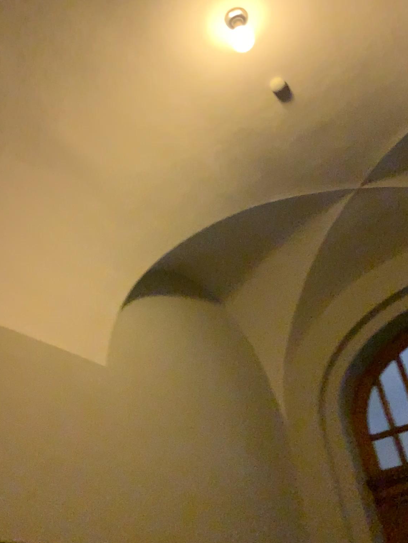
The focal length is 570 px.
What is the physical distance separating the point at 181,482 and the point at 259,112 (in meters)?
2.59

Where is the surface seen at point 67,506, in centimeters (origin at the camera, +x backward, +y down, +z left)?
(-298, 122, 71)

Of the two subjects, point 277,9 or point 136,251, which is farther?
point 136,251

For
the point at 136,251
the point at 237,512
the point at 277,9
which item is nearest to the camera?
the point at 277,9

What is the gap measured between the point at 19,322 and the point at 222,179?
184 centimetres

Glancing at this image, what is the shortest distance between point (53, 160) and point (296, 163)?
186 cm

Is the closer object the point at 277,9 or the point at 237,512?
the point at 277,9

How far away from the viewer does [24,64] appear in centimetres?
306

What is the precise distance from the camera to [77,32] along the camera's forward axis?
3.10 meters

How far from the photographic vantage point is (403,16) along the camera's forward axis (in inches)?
126

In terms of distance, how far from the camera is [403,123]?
4.02 meters

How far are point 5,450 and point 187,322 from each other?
238cm

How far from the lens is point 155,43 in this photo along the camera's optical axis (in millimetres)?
3306

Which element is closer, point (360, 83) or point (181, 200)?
point (360, 83)

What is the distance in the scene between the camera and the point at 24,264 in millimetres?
3356

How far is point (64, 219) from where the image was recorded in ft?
11.8

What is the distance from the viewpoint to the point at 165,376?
14.2 ft

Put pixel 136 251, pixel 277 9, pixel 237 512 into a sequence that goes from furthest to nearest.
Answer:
pixel 237 512
pixel 136 251
pixel 277 9

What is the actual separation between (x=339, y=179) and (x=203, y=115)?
137 cm

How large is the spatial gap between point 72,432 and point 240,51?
2460 mm

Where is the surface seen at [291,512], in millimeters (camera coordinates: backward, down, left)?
(-4982, 2094, -758)

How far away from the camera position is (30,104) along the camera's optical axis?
318 cm

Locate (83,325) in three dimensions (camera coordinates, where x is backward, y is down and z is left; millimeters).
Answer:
(-3676, 349, 775)
